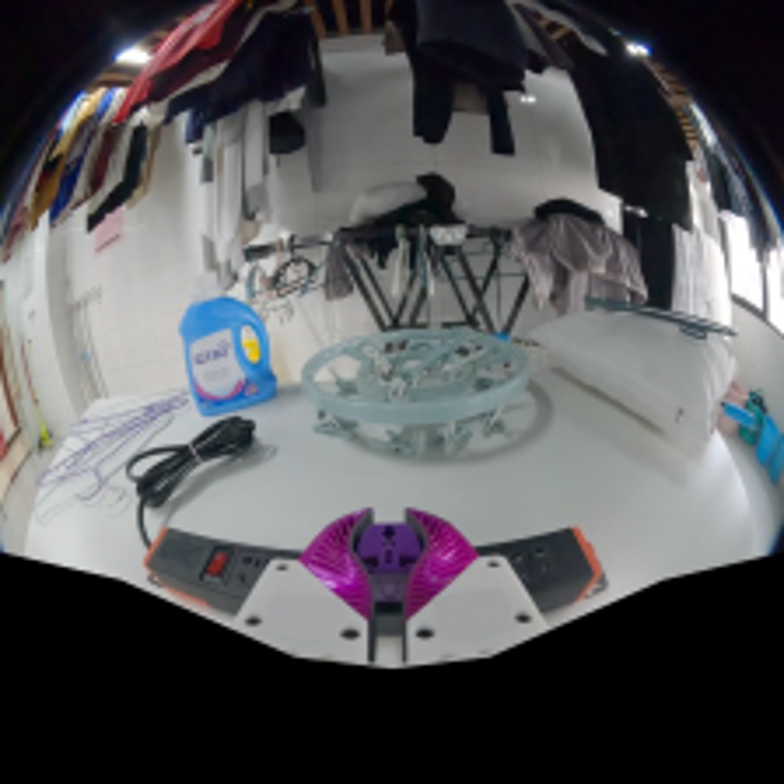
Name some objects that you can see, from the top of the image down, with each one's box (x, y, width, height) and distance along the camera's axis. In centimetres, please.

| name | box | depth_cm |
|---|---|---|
| black drying rack | [245, 224, 283, 112] | 149.4 |
| blue detergent bottle | [178, 273, 98, 143] | 42.5 |

